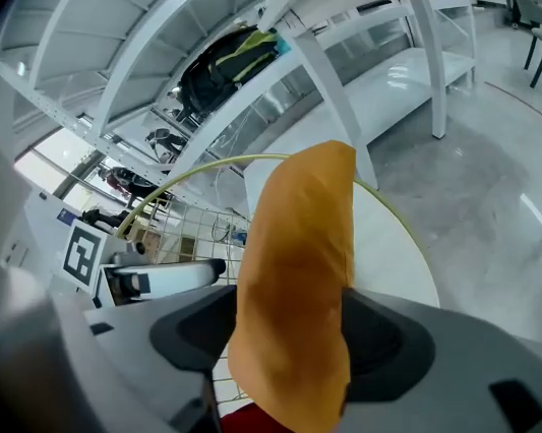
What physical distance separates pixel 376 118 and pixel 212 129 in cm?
79.0

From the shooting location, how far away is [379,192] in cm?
64.0

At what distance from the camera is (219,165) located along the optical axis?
0.357 metres

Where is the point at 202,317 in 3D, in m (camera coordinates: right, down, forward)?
(-0.030, 0.043, 0.057)

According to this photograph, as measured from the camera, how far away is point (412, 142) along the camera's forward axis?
22.58 inches

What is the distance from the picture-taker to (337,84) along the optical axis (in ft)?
0.975

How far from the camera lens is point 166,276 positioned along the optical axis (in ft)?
0.408

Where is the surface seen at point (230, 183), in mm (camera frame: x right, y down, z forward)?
(-362, -291, 1331)

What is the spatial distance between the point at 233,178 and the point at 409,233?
130.1 cm

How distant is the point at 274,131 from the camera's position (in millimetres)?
1128

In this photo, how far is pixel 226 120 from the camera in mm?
468

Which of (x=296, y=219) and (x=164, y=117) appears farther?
(x=164, y=117)

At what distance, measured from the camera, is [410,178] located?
548mm

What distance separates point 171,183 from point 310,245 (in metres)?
0.339

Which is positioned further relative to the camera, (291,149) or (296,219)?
(291,149)

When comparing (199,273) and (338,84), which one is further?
(338,84)

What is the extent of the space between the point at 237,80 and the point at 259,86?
5.43 inches

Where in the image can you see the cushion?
[294,295]
